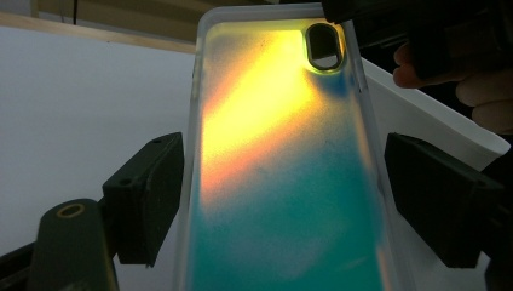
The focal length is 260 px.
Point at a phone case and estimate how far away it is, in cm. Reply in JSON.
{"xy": [282, 230], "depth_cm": 7.8}
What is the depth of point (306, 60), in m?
0.104
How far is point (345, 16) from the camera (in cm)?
10.5
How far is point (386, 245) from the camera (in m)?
0.076
